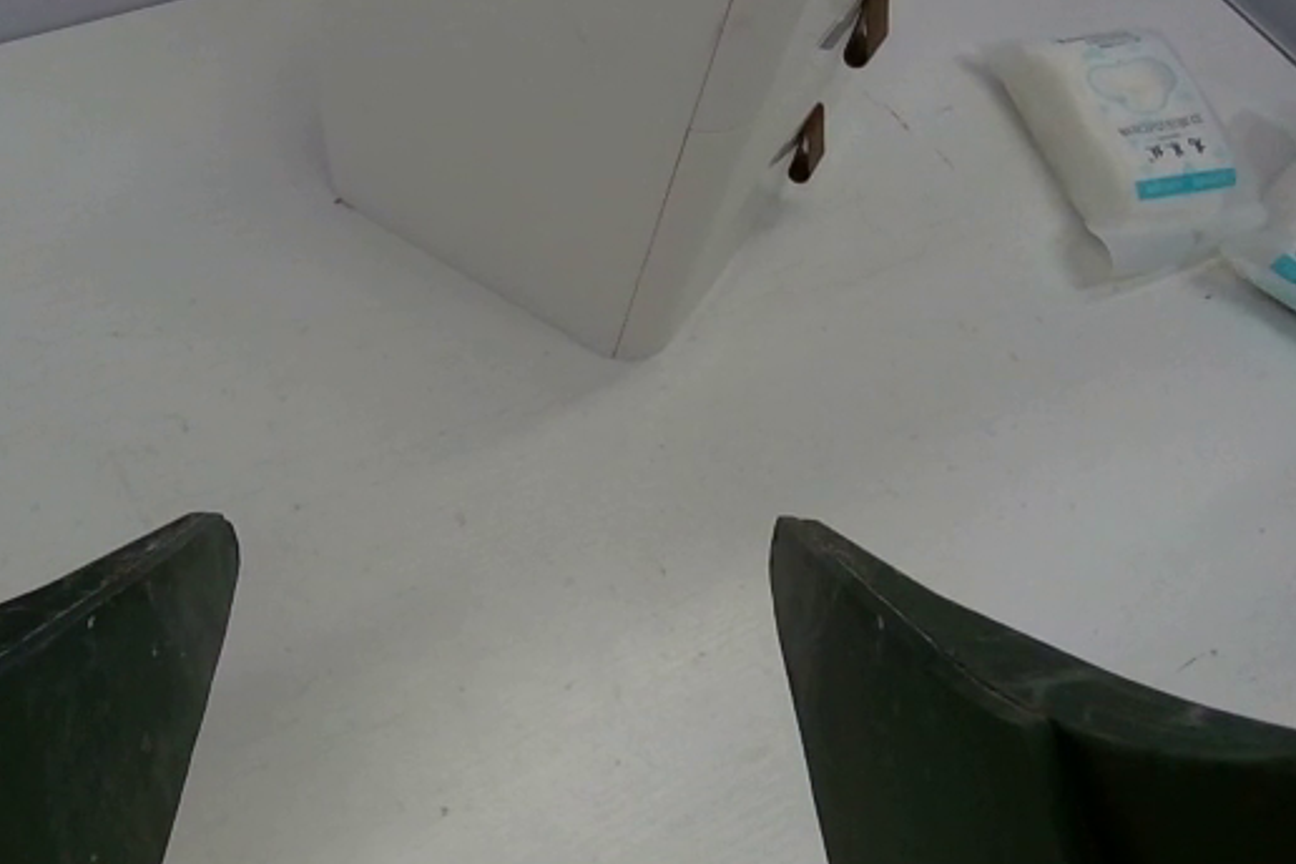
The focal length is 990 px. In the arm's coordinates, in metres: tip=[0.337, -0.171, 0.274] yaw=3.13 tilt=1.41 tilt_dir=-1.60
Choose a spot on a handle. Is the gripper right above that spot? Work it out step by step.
Handle: pixel (867, 36)
Spot straight below the gripper: (447, 814)
Error right in the picture ≈ 0.157 m
Error up in the picture ≈ 0.288 m
Picture right, in the arm's axes = (cos(yaw), sin(yaw)) = (cos(3.13), sin(3.13)) = (-1.000, 0.012)
Picture up, in the arm's axes = (-sin(yaw), cos(yaw)) = (-0.012, -1.000)
Move = error right × picture right + error up × picture up = 0.157 × (-1.000, 0.012) + 0.288 × (-0.012, -1.000) = (-0.160, -0.286) m
Goal = tip + move = (0.337, -0.171) + (-0.160, -0.286) = (0.177, -0.457) m
Length of the move = √((-0.160)² + (-0.286)²) = 0.328 m
Lined up (within 0.02 m)? 0.328 ≥ 0.02, so no
